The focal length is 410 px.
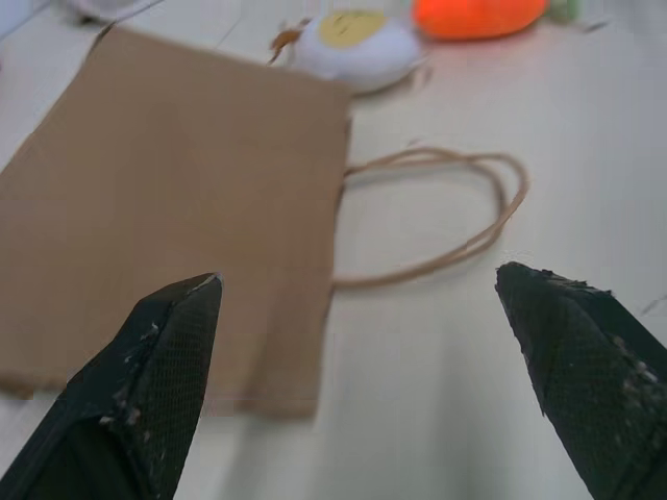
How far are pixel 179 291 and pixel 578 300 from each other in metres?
0.076

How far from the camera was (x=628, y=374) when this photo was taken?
6.0 centimetres

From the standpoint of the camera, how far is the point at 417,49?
0.987ft

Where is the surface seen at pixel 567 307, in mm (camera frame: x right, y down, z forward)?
(43, 10, 75)

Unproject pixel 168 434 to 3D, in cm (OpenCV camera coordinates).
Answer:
(-2.7, 3.0, 6.8)

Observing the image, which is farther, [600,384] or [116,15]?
[116,15]

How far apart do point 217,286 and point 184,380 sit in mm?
28

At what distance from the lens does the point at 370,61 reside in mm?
283

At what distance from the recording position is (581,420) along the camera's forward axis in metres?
0.071

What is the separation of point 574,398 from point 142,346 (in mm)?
75

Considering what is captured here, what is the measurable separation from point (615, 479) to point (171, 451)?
0.072m

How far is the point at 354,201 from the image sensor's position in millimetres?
245

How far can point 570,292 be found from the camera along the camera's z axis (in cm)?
7.6

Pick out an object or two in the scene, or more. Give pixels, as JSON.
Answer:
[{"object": "bag", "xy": [177, 199]}]

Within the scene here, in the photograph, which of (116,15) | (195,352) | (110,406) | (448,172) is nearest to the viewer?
(110,406)

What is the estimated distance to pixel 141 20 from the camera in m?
0.450

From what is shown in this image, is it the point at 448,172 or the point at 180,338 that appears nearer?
the point at 180,338

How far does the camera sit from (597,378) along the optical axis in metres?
0.067
